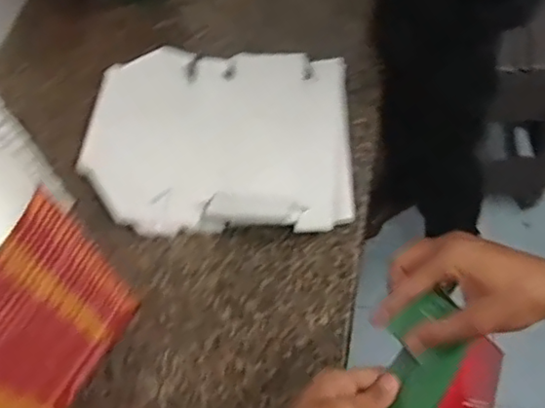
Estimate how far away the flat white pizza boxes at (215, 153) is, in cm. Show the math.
Edges: (80, 150), (350, 150)
Physical size ≈ 38.7 cm
Apparent size = 350 − 80 = 270 px
Focal length ≈ 590 px
Distance = focal length × physical size / apparent size = 590 × 38.7 / 270 = 84.6 cm
